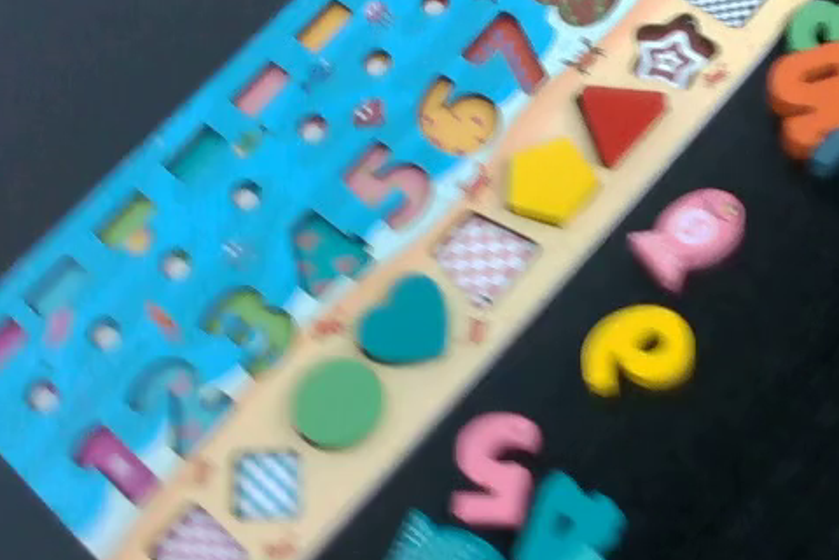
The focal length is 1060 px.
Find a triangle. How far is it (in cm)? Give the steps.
Pixel: (619, 119)
Endpoints: (590, 86), (640, 136)
Size in pixels = √((640 - 590)² + (136 - 86)²) = 71 px
True size ≈ 2.9 cm
Distance = focal length × true size / size in pixels = 1060 × 2.9 / 71 = 43.3 cm
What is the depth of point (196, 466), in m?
0.419
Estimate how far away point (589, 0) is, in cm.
43.5
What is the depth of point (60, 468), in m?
0.427
